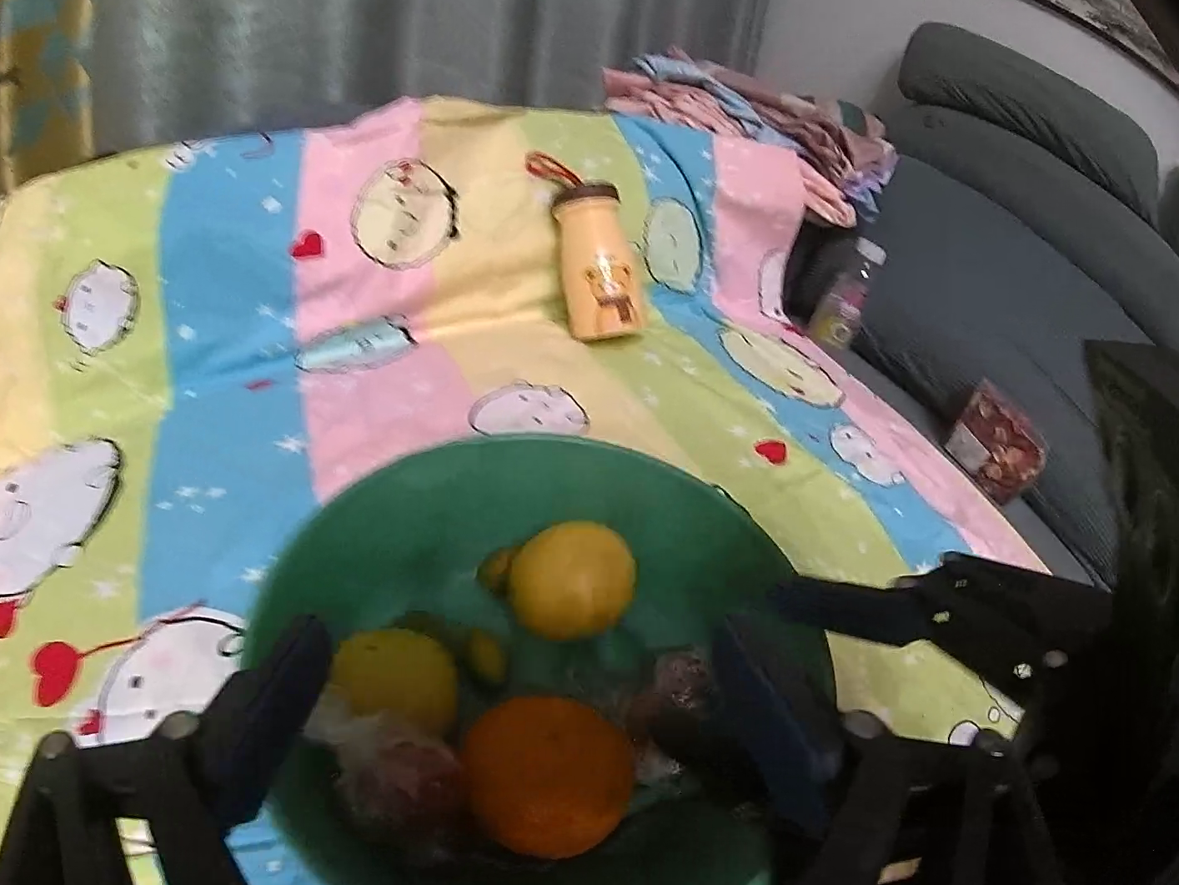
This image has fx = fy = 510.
If a fog effect that thickens with distance were added to this image, which of the orange located at (550, 774) or the lemon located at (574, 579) would stay more clearly visible?
The orange
Is there more horizontal room between the cloth located at (148, 360) and the right edge of the photo than between it and the left edge?
Yes
